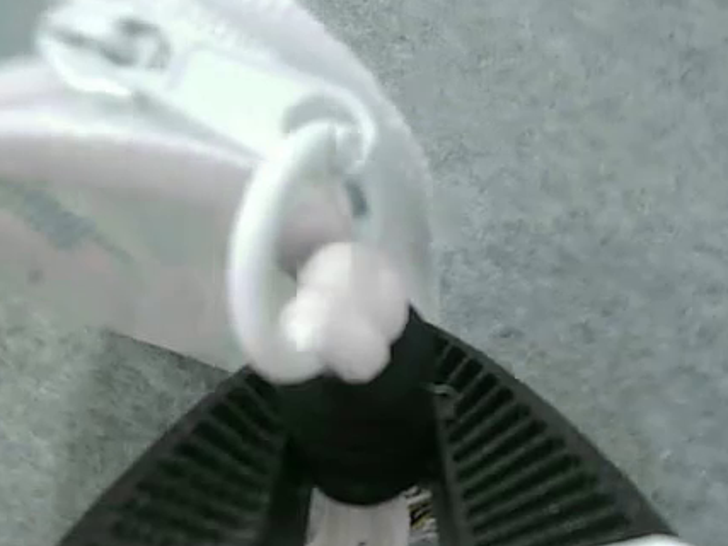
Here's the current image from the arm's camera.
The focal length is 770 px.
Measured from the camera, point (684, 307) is 30.3cm away.
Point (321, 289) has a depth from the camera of 11.3cm.
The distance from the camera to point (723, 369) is 28.9cm.
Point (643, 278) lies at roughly 30.9cm from the camera.
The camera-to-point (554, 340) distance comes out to 29.1cm.
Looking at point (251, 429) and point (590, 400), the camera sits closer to point (251, 429).
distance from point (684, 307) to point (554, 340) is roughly 5.8cm
